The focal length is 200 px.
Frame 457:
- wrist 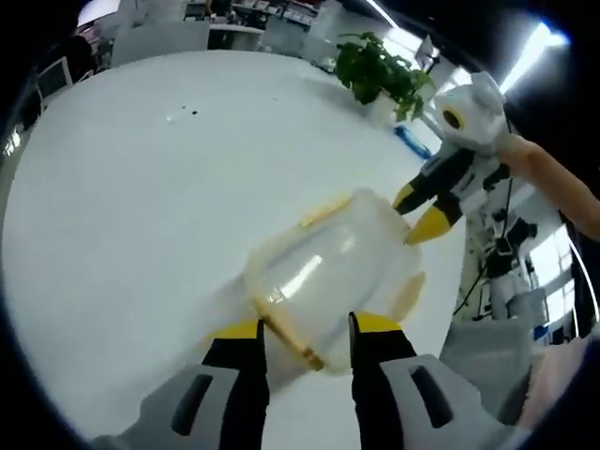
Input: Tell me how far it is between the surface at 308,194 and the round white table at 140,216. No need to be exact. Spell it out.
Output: twenty-two centimetres
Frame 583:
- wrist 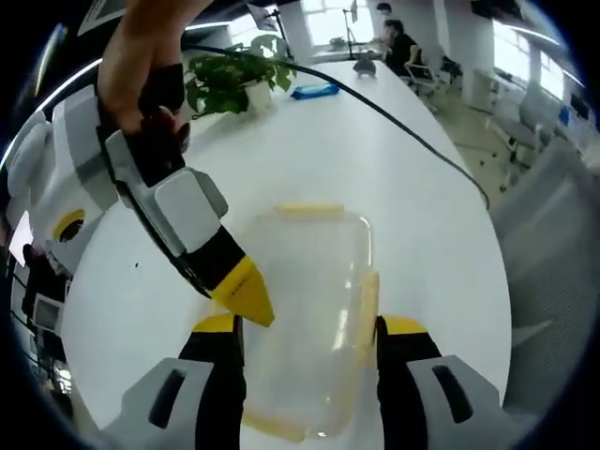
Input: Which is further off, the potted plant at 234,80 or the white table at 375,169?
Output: the potted plant
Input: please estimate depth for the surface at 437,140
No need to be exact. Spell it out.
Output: thirty-two centimetres
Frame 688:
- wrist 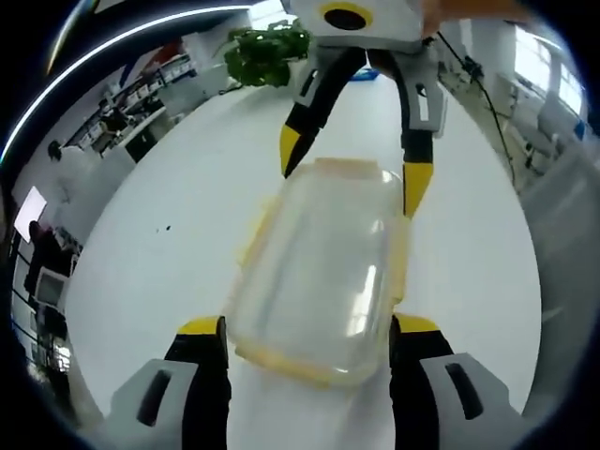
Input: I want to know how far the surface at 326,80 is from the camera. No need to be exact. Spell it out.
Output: twelve centimetres
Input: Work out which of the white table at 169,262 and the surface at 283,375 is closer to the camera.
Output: the surface at 283,375
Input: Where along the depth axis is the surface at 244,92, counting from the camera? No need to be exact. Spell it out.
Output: seventy-four centimetres
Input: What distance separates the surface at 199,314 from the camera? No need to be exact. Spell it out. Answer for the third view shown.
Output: nineteen centimetres
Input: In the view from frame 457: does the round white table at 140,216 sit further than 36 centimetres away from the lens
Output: no
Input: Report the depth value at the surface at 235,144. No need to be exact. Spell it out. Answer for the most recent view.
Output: forty centimetres
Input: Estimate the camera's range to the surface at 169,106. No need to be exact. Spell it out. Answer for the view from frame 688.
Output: one hundred thirty-three centimetres
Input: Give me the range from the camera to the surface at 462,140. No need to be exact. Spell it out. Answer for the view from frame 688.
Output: twenty-eight centimetres
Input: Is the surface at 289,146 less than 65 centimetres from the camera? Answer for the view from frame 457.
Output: yes
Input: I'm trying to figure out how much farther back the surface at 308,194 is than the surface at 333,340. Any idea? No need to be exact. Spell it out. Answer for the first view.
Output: ten centimetres
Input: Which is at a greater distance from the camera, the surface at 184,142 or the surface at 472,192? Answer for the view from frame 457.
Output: the surface at 184,142
